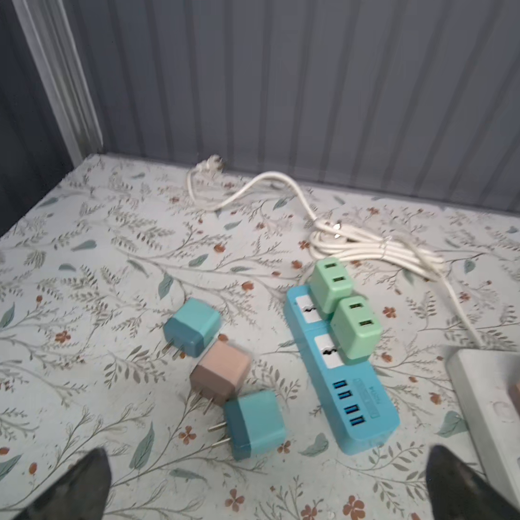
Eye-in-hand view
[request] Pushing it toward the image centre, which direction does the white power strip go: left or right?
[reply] left
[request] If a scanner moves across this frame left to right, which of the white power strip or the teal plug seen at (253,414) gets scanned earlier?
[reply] the teal plug
